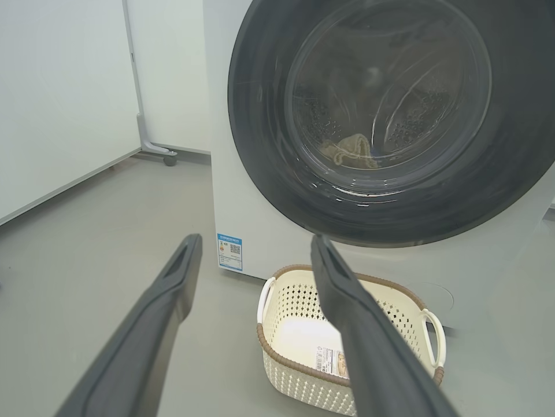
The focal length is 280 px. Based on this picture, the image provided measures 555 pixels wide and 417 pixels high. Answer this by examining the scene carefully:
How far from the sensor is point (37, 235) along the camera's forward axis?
87.7 cm

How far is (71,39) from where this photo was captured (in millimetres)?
893

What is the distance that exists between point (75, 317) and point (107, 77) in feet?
3.106

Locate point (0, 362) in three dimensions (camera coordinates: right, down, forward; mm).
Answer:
(-574, 321, 522)

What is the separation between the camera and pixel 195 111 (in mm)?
1245

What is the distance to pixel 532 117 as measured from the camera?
37.3cm

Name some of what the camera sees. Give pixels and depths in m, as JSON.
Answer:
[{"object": "washing machine door", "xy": [408, 119], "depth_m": 0.502}]

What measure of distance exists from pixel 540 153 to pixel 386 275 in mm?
336

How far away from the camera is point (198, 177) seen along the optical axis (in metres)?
1.311

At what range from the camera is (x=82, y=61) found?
0.959m

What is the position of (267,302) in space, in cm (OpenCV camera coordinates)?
(-1.8, 17.7, 53.5)

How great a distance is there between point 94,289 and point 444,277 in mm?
821

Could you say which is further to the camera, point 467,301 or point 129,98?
point 129,98

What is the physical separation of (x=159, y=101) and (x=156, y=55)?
0.651 feet

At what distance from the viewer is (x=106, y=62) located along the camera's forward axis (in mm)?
1061

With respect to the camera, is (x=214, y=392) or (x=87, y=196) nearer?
(x=214, y=392)

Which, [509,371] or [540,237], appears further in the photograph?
[540,237]

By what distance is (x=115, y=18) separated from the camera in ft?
3.415
